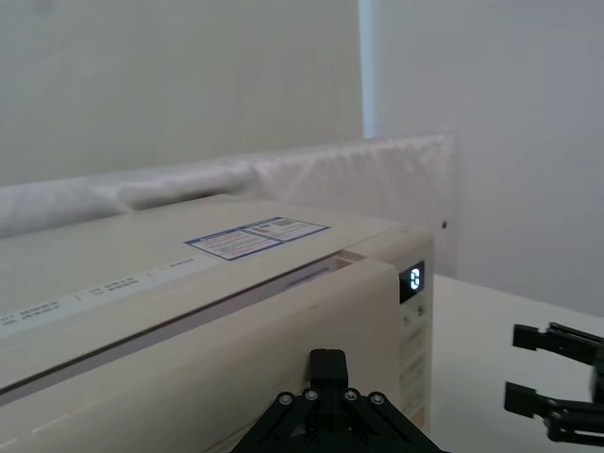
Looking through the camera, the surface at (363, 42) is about 34.1in away.
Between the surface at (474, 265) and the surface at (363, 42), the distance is 23.3in.
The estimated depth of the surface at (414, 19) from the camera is 33.2in.
